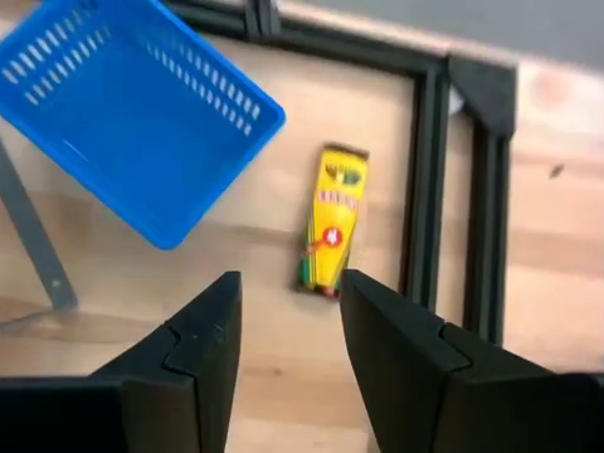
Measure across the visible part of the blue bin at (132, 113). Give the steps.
Real span ≈ 11.2 cm
Edge pixels: (63, 169), (187, 25)
Span in the image = sqrt((187 - 63)^2 + (169 - 25)^2) = 190 px
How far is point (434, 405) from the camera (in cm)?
6.4
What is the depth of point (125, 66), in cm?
29.8
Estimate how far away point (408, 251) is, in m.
0.312
